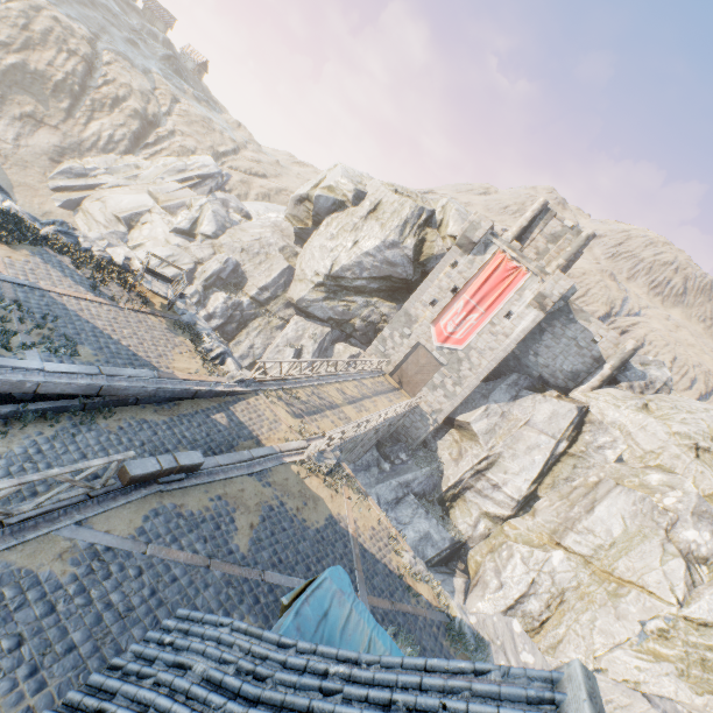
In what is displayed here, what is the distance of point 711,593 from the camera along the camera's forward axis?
16.1 metres

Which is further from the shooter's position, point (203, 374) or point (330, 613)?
point (203, 374)

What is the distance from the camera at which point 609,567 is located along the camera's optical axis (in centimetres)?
1912

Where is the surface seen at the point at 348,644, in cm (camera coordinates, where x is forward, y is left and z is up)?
(568, 12, -445)

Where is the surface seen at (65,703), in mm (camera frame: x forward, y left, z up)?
(3043, 2384, -2841)

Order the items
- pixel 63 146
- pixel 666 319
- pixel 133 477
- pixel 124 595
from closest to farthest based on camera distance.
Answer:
1. pixel 124 595
2. pixel 133 477
3. pixel 63 146
4. pixel 666 319

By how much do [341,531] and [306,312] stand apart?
25.7 m

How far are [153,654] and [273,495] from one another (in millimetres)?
8445

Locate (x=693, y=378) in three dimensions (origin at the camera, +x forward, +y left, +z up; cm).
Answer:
(5148, -4712, -299)

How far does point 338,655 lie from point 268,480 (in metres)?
9.40

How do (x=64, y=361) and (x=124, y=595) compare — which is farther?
(x=64, y=361)

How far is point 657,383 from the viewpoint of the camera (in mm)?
28360

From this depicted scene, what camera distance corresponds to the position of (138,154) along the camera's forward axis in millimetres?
46693

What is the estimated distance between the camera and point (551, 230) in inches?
1282

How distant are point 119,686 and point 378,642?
411 cm

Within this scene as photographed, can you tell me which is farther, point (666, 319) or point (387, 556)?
point (666, 319)

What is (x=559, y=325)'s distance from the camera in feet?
99.3

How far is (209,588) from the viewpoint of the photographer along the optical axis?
26.6 feet

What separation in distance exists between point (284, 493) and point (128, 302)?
991 cm

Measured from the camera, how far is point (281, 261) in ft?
124

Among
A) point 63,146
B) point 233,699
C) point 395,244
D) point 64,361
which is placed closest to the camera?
point 233,699

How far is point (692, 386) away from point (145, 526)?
67027mm

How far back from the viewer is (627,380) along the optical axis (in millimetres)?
28733
